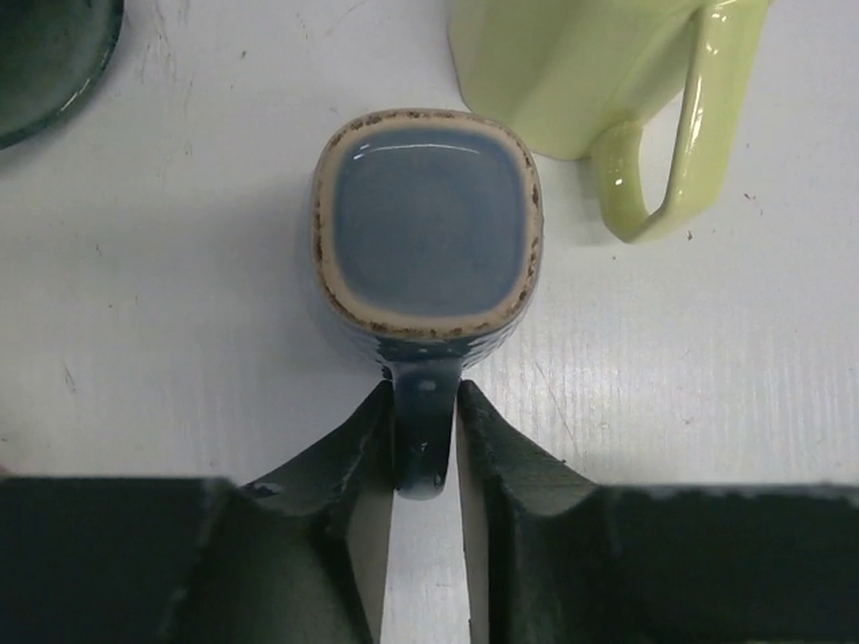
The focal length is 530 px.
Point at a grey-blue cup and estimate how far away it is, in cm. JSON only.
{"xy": [427, 231], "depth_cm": 9.8}
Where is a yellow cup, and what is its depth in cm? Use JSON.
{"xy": [573, 73], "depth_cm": 13.4}
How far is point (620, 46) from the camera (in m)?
0.119
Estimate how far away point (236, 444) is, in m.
0.177
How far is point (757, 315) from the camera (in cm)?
19.1
